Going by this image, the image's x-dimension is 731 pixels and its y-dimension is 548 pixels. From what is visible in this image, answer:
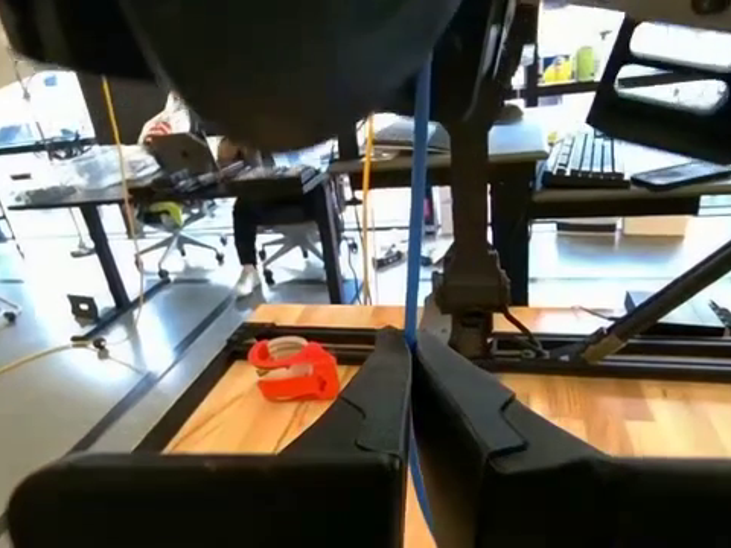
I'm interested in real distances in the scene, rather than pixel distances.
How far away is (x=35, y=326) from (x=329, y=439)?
331.8 centimetres

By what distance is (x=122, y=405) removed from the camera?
2032 mm

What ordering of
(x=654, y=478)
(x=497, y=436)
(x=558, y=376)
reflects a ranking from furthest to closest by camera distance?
(x=558, y=376) → (x=497, y=436) → (x=654, y=478)

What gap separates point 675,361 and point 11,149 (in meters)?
3.700

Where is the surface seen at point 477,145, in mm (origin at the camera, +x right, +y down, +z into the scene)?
(122, -141, 544)

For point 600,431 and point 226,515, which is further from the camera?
point 600,431

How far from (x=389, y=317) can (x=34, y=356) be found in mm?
2501

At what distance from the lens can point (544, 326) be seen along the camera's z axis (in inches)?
25.16

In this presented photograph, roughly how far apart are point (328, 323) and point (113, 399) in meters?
1.777

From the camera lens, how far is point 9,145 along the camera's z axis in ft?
10.003

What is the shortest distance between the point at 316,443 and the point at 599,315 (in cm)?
65.1

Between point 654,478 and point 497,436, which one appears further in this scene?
point 497,436

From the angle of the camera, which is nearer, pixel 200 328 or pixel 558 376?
pixel 558 376

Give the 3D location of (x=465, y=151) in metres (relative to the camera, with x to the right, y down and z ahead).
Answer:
(0.110, -0.136, 0.551)

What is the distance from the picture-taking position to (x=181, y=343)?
2.399 metres

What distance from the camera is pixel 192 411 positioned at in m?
0.590

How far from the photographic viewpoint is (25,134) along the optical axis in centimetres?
303.4

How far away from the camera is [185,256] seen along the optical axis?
3387mm

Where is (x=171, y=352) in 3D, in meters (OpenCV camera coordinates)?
(-0.939, 0.379, 2.350)

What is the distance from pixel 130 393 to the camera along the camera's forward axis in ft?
6.876

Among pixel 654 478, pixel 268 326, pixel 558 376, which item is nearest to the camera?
pixel 654 478

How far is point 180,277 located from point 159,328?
23.43 inches

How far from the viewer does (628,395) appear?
51.8cm
